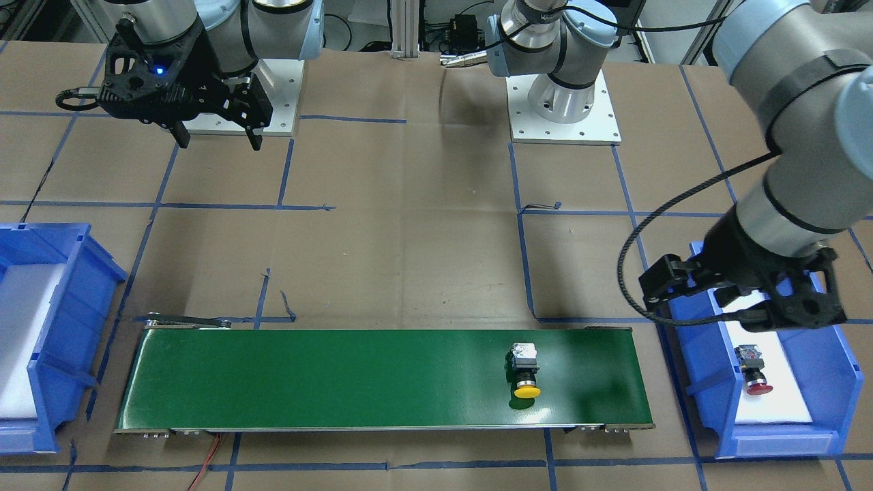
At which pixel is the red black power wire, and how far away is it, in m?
(212, 454), 0.726 m
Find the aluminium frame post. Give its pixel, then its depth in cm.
(405, 13), 108.9 cm
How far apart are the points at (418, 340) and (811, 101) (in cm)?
57.8
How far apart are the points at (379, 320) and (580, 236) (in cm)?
43.5
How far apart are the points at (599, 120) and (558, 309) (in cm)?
49.7
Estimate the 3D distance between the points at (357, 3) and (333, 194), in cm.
177.4
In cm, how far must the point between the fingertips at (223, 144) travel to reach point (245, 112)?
6.6
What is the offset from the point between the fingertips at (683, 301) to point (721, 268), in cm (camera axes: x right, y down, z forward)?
-2.4, -4.5, -11.6
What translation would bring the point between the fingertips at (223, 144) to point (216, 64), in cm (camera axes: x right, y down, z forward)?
4.2, -6.0, -10.9
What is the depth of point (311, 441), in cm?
74.4
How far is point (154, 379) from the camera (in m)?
0.72
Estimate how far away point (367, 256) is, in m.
0.91
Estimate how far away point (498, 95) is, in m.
1.14
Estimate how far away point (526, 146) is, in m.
1.08
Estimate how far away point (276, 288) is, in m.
0.87
